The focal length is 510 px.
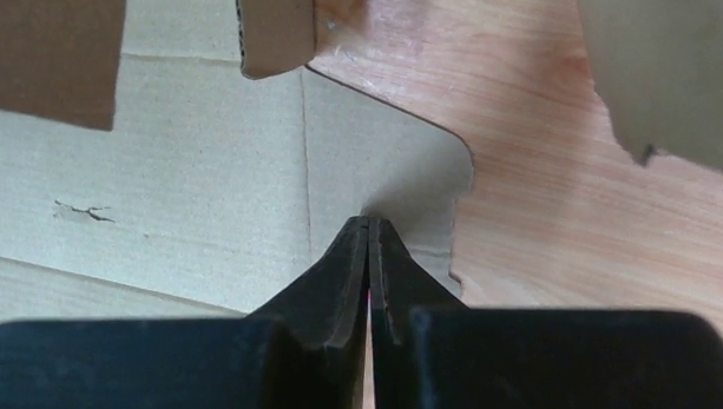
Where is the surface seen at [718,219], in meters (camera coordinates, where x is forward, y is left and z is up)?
(0.121, -0.087, -0.004)

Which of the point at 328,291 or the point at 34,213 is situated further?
the point at 34,213

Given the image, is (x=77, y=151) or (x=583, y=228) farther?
(x=77, y=151)

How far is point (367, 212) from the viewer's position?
15.2 centimetres

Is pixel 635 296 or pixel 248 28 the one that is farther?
pixel 635 296

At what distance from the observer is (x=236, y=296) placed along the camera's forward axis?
7.24 inches

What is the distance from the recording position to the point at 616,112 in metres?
0.115

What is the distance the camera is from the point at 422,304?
0.086 metres

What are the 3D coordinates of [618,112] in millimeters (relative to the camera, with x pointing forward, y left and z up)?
(114, -59, 21)

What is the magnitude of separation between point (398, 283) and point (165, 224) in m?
0.114

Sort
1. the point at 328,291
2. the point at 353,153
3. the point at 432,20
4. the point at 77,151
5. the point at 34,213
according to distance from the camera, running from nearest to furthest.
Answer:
1. the point at 328,291
2. the point at 432,20
3. the point at 353,153
4. the point at 77,151
5. the point at 34,213

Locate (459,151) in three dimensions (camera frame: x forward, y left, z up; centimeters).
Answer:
(13.5, -2.6, 1.4)

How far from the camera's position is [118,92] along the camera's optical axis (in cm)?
16.3

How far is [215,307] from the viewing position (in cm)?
18.9

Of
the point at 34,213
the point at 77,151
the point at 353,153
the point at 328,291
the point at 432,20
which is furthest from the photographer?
the point at 34,213

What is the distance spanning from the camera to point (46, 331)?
0.115ft

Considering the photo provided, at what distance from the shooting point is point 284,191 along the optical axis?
159 millimetres

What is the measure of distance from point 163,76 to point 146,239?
6.3 cm

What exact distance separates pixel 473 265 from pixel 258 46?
0.085 metres

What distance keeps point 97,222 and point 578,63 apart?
0.172 m

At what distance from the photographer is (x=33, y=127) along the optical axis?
18.0cm

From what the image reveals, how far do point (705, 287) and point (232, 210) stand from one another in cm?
13.8
